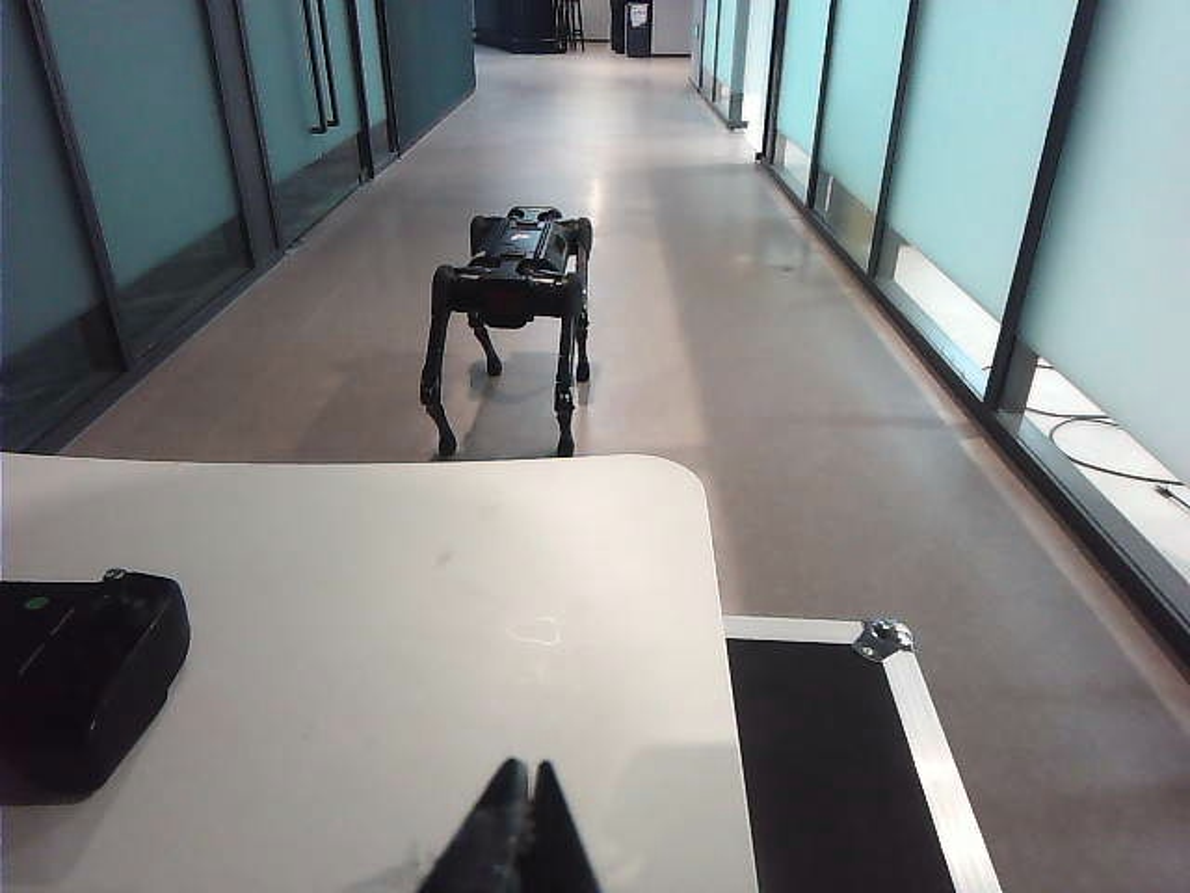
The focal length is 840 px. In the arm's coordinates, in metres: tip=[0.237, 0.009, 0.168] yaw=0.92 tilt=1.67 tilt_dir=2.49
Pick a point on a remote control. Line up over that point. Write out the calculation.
Remote control: pixel (82, 674)
Going straight down, the gripper lands: below the picture
Error right in the picture ≈ -0.218 m
Error up in the picture ≈ 0.212 m
Picture right, in the arm's axes = (cos(yaw), sin(yaw)) = (cos(0.92), sin(0.92)) = (0.606, 0.796)
Picture up, in the arm's axes = (-sin(yaw), cos(yaw)) = (-0.796, 0.606)
Move = error right × picture right + error up × picture up = -0.218 × (0.606, 0.796) + 0.212 × (-0.796, 0.606) = (-0.301, -0.045) m
New position = tip + move = (0.237, 0.009) + (-0.301, -0.045) = (-0.064, -0.036) m
Distance to move = √((-0.301)² + (-0.045)²) = 0.304 m
Lined up before the move (within 0.02 m)? 0.304 ≥ 0.02, so no
